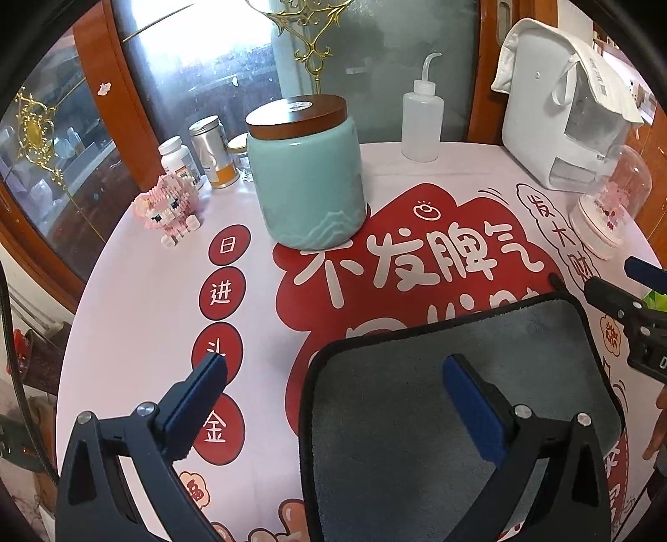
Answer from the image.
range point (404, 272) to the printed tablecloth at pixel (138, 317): 0.306 metres.
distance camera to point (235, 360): 0.207 metres.
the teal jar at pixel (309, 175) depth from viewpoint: 0.192 metres.
